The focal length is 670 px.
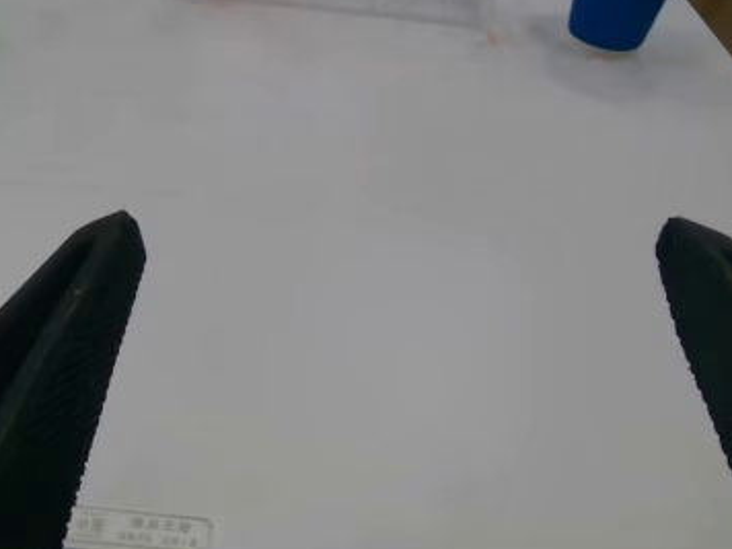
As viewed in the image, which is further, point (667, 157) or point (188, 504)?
point (667, 157)

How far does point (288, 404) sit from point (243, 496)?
0.134 feet

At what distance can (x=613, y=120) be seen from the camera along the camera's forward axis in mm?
441

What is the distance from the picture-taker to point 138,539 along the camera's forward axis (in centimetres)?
21.3

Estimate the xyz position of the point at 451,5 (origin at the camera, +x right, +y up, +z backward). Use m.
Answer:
(0.068, 0.214, -0.529)

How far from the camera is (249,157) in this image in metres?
0.368

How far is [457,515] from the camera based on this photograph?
23.3 cm

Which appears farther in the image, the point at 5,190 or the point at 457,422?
the point at 5,190

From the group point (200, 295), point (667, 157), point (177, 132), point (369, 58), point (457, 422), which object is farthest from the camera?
point (369, 58)

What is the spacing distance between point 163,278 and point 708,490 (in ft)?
0.774

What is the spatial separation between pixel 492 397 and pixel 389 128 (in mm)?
195

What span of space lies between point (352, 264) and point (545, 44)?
0.981 ft

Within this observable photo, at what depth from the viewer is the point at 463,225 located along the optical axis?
346 millimetres

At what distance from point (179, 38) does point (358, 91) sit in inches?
5.42

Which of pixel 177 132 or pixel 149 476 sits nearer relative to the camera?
pixel 149 476

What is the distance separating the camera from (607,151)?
0.414 m

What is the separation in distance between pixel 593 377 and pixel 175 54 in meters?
0.336

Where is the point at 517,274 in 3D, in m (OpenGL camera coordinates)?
(0.073, 0.000, -0.324)

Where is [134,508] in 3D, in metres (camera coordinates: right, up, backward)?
(-0.077, -0.078, -0.220)

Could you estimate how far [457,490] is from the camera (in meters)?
0.240

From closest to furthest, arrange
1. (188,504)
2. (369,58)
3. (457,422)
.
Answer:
(188,504), (457,422), (369,58)

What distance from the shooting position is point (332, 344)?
11.02 inches

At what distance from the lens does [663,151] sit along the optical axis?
421 millimetres
